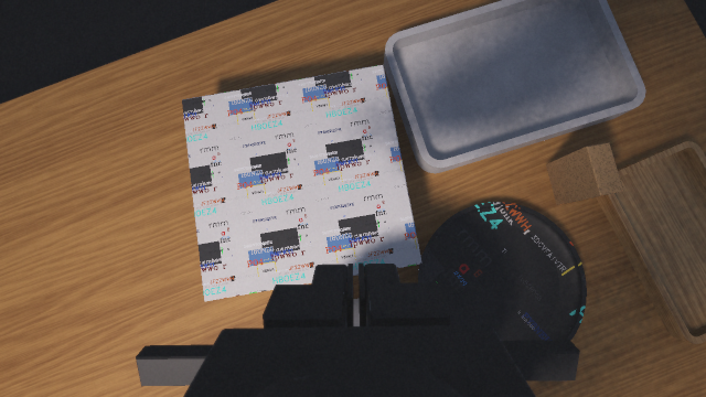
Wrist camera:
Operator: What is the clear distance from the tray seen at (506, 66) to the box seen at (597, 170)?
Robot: 22 mm
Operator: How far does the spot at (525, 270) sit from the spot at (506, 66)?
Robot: 192 mm
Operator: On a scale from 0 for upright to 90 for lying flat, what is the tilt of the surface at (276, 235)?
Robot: 90 deg
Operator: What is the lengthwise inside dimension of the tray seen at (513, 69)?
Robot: 196 mm
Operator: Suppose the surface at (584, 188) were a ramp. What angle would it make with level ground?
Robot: 90 deg
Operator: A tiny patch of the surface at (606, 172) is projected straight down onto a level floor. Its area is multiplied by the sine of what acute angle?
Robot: 90 deg
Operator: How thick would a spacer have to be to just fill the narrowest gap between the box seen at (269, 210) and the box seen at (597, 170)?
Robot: 140 mm
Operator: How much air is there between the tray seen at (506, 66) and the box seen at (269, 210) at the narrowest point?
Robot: 12 mm
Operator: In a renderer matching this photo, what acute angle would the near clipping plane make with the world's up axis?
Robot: 82 deg
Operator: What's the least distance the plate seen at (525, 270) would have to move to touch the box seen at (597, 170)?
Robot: 19 mm
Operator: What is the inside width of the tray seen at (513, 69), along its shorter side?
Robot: 120 mm
